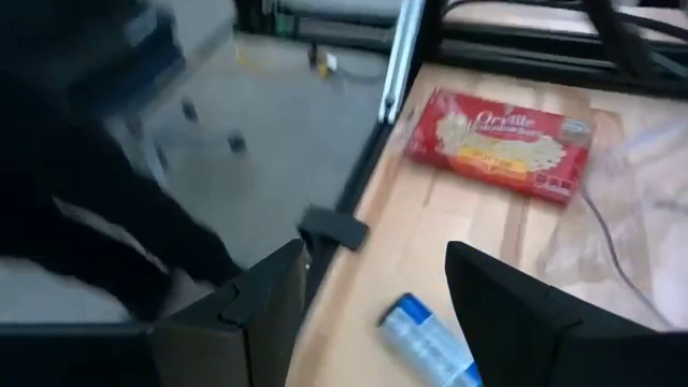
[request] does the gripper need to shift left to line up with the red popcorn packet
Yes or no?
[reply] No
[request] How far does the hand have to reach forward to get level with the red popcorn packet? Reply in plain English.
[reply] About 23.9 cm.
